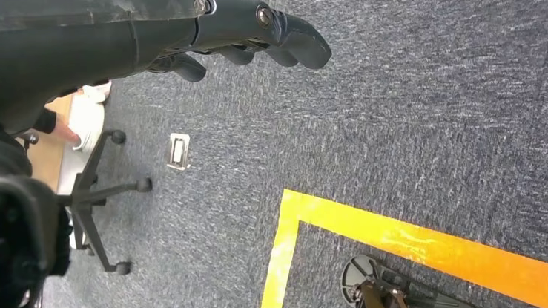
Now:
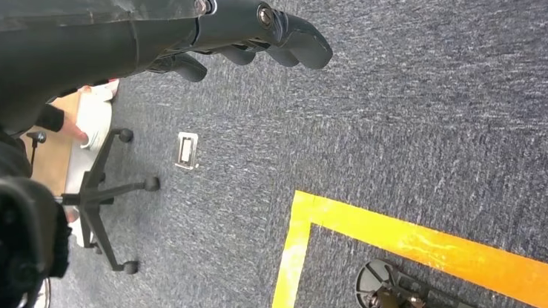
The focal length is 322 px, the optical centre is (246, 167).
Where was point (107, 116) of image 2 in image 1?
[99, 118]
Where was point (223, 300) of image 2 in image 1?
[214, 298]
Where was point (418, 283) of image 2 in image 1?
[400, 277]
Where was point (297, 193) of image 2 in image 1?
[286, 191]
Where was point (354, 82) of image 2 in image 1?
[340, 83]
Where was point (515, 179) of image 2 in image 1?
[489, 175]
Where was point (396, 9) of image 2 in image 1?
[379, 13]
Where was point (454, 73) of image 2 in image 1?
[433, 74]
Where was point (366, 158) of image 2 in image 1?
[351, 157]
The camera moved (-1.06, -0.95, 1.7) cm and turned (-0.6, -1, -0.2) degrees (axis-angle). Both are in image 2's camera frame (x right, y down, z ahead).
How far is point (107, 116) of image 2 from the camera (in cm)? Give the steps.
Same point in image 1: (99, 118)
Lens distortion: small
With the camera's turn undone = (99, 118) rotated by (0.6, 1, 0.2) degrees = (106, 114)
Shift in y = 114 − 116 = -2 px, too small to triangulate
Depth by eye ≈ 136.0 cm
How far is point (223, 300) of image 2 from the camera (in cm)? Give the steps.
Same point in image 1: (214, 298)
Lens distortion: small
With the camera's turn undone = (214, 298) rotated by (0.6, 1, 0.2) degrees = (219, 294)
Shift in y = 294 − 300 = -6 px, too small to triangulate
Depth by eye ≈ 84.8 cm
